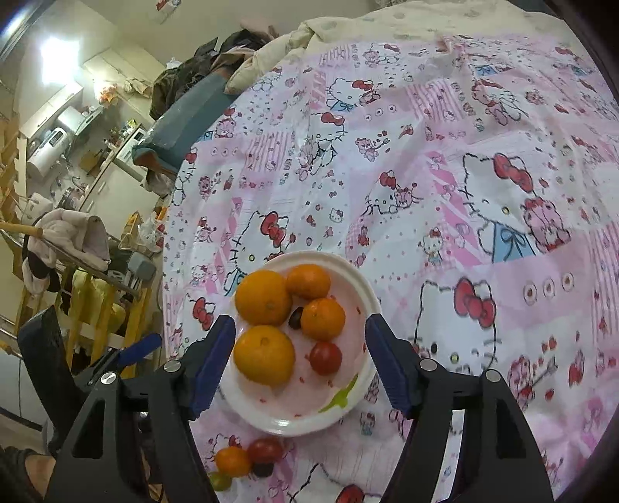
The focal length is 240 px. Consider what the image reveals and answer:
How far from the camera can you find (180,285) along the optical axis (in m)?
0.396

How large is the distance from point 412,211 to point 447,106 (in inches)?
7.69

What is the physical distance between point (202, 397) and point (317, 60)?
66.7cm

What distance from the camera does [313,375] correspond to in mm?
217

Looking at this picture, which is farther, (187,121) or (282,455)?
(187,121)

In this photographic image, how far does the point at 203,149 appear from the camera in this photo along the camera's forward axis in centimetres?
43.0

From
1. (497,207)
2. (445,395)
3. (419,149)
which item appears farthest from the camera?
(419,149)

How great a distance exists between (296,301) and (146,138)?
452 millimetres

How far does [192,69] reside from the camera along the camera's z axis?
57.1 centimetres

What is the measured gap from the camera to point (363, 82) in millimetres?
377

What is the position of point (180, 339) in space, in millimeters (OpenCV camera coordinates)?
(-178, 122, 307)

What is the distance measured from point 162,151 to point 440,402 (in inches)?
21.37

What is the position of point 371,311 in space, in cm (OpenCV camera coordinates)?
(6.3, 4.7, 20.0)

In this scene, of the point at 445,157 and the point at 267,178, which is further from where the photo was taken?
the point at 267,178

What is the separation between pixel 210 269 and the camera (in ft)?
1.137

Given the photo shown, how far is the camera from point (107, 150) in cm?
178.0

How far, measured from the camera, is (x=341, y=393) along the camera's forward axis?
183mm

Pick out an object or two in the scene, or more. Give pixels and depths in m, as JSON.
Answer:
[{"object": "plate", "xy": [359, 282], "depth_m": 0.219}]
